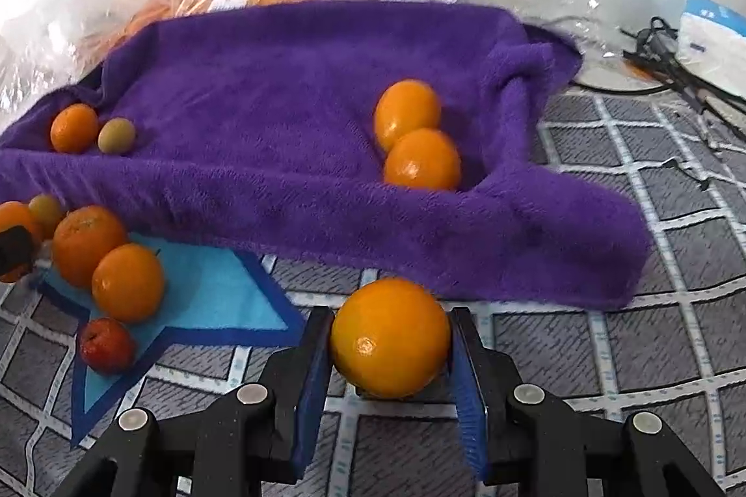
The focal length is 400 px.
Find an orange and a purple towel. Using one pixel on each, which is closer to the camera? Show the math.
Orange: at (391, 332), depth ≈ 10.0 cm
Purple towel: at (250, 109), depth ≈ 23.4 cm
Comparison: 10.0 < 23.4
Closer to the camera: orange
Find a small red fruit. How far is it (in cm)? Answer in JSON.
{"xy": [106, 341], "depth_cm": 11.7}
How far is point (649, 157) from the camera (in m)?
0.184
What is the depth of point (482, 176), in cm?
17.6
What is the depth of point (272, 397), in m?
0.077
